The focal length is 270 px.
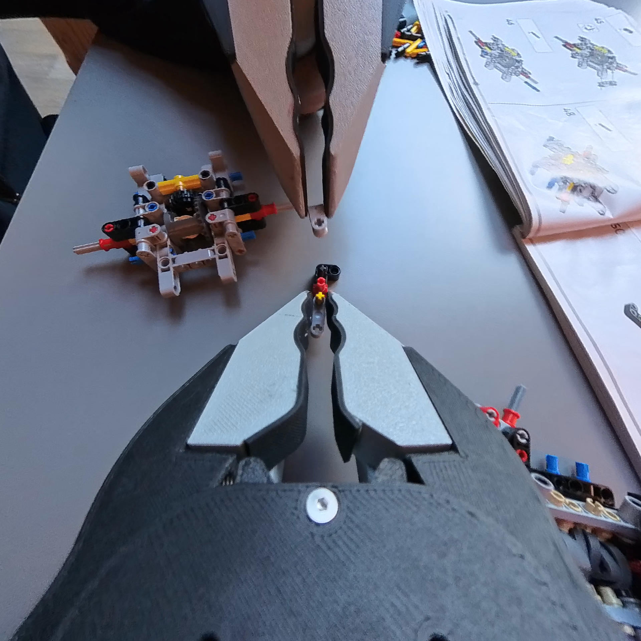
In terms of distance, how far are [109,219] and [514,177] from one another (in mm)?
273

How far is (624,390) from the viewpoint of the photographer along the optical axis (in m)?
0.150

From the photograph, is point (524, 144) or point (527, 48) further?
point (527, 48)

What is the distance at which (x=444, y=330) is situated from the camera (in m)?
0.164

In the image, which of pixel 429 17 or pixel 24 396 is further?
pixel 429 17

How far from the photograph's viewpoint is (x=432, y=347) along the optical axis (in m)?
0.160

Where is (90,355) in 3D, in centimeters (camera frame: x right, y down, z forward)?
(-12.8, 1.9, 15.0)

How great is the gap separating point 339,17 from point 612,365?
22.3 centimetres

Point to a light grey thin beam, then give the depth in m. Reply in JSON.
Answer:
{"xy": [318, 222], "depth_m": 0.131}

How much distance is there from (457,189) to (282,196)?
128mm

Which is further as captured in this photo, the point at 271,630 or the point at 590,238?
the point at 590,238

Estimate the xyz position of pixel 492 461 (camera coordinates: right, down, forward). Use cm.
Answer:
(3.9, 3.2, 6.1)

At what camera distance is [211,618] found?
38mm

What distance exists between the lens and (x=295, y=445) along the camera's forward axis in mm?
78

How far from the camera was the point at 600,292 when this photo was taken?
170mm

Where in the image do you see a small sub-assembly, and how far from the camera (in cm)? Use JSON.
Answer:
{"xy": [317, 321], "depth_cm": 14.4}

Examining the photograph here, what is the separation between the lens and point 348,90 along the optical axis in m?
0.113

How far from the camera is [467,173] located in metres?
0.203

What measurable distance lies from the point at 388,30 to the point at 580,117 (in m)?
0.204
